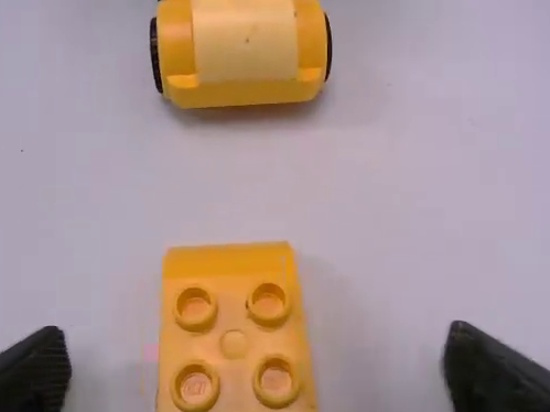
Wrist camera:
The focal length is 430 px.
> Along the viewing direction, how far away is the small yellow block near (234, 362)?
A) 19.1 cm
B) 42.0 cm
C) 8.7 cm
C
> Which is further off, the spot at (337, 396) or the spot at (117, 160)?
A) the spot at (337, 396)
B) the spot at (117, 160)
B
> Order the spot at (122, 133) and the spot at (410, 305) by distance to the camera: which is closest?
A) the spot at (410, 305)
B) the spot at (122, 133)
A
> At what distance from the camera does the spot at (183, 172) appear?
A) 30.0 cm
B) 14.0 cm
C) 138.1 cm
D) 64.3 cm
B
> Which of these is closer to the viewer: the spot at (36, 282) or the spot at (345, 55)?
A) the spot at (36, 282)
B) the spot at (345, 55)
A
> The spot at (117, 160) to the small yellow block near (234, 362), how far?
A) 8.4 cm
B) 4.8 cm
A
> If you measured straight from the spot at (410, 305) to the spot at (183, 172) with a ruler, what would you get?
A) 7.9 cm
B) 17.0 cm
A
